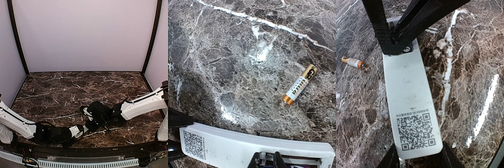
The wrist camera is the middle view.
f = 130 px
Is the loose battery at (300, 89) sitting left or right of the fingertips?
right
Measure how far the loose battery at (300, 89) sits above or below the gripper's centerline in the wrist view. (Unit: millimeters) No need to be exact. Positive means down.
-38
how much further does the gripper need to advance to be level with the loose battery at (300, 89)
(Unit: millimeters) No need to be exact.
41
